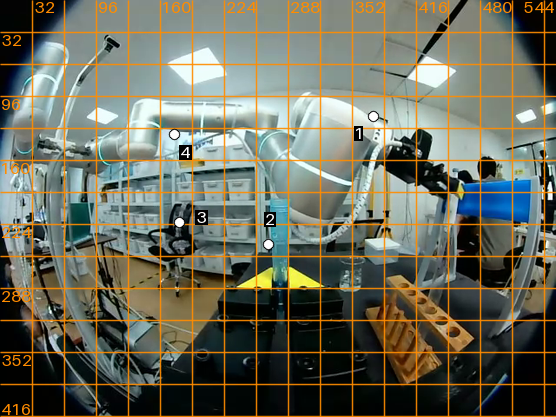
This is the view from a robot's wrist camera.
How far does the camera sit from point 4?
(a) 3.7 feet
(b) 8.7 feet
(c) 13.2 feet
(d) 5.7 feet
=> (b)
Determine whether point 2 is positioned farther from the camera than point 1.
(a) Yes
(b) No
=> (a)
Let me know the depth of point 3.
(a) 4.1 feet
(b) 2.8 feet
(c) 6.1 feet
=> (c)
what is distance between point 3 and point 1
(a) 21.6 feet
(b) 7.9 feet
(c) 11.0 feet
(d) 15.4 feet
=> (b)
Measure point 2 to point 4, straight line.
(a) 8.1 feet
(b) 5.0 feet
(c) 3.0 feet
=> (a)
